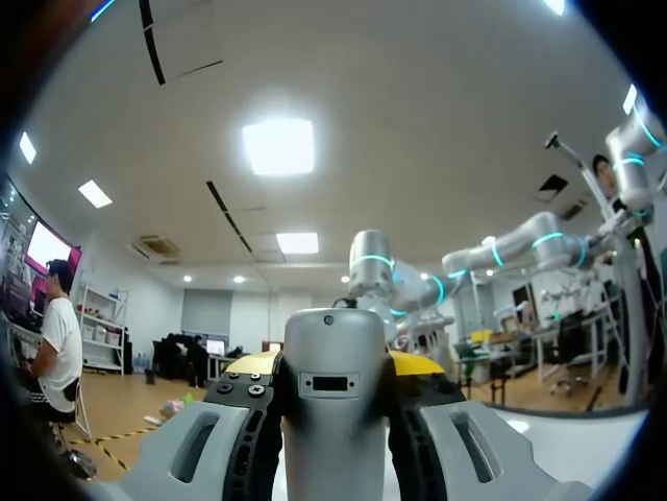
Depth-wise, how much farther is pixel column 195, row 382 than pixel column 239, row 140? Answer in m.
1.79 m.
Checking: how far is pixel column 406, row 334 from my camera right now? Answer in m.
1.50 m.
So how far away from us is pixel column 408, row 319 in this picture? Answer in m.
1.46 m.
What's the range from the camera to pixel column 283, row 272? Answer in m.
4.26 m.
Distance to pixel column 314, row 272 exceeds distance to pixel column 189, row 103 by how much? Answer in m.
3.19 m.
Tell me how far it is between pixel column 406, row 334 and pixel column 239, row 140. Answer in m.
2.12 m.
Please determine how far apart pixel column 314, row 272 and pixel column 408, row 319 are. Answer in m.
3.04 m.
